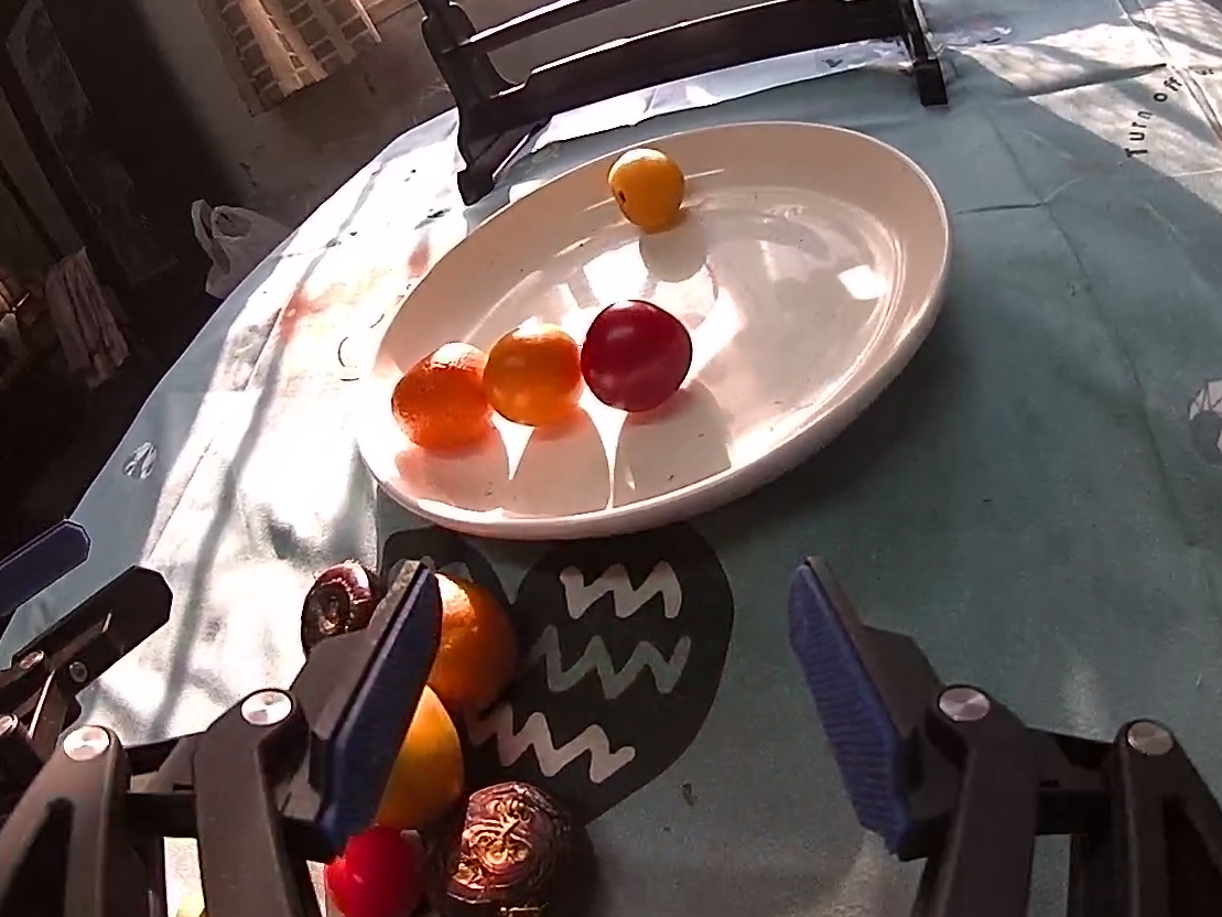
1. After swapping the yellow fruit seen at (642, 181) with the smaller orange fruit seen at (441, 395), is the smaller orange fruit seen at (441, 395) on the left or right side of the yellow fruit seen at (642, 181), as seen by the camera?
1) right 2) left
1) right
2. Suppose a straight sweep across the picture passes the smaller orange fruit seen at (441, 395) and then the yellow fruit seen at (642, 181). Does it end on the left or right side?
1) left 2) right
2) right
